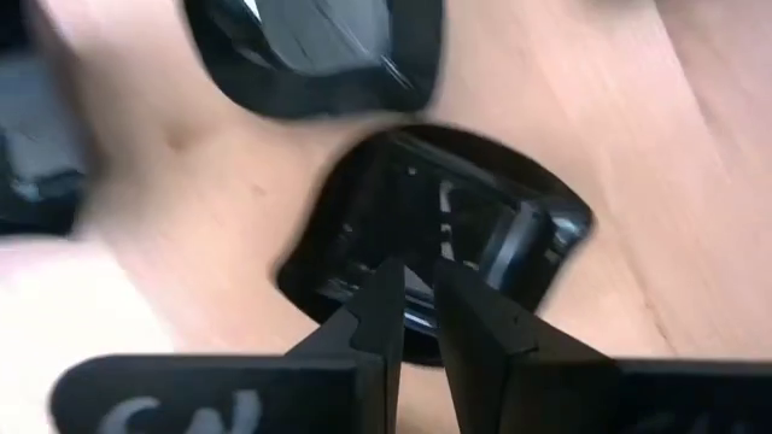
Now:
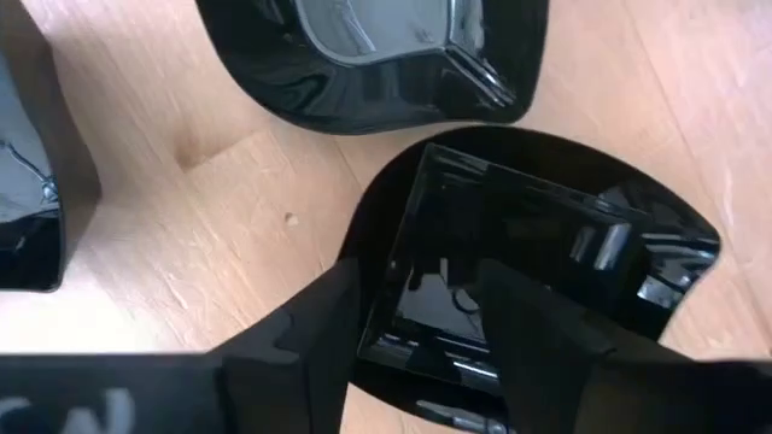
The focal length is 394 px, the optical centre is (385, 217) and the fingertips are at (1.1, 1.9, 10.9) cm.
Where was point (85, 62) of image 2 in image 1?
[103, 70]
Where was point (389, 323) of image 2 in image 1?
[342, 269]
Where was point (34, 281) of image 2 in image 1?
[58, 230]
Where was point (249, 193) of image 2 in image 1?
[229, 174]
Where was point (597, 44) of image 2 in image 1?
[498, 52]
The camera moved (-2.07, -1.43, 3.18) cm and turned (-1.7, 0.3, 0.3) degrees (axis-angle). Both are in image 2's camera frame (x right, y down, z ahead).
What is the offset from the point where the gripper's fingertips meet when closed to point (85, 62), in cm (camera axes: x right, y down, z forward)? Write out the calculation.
Same point in image 1: (103, 70)
Lens distortion: small, but the point shifts too little to triangulate reliably
Depth by eye ≈ 11.9 cm
Right of the camera ≈ -9.2 cm
Down from the camera ≈ -4.8 cm
Offset = (right, down, depth) - fingertips = (-9.2, -4.8, 11.9) - (1.1, 1.9, 10.9) = (-10.3, -6.7, 1.0) cm
Between the fingers? no
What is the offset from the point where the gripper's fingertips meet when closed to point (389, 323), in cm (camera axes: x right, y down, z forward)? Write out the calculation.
Same point in image 1: (342, 269)
Lens distortion: small
Corrected for the turn = (342, 269) rotated by (1.7, -0.3, -0.3) degrees = (340, 257)
Shift in y = 257 - 323 = -66 px
Pixels from centre = 257 - 217 = 40 px
Depth = (focal length * move down - pixels from centre * move ahead) / shift = (394 * (-1.43) - 40 * 3.18) / (-66) = (-563.42 - 127.2) / (-66) = -690.62 / (-66) = 10.5 cm
Right of the camera = (x - centre x) * depth / focal length = (389 - 385) * 10.5 / 394 = 0.1 cm
Down from the camera = (y - centre y) * depth / focal length = (323 - 217) * 10.5 / 394 = 2.8 cm
Offset = (right, down, depth) - fingertips = (0.1, 2.8, 10.5) - (1.1, 1.9, 10.9) = (-1.0, 0.9, -0.4) cm
Between the fingers? yes
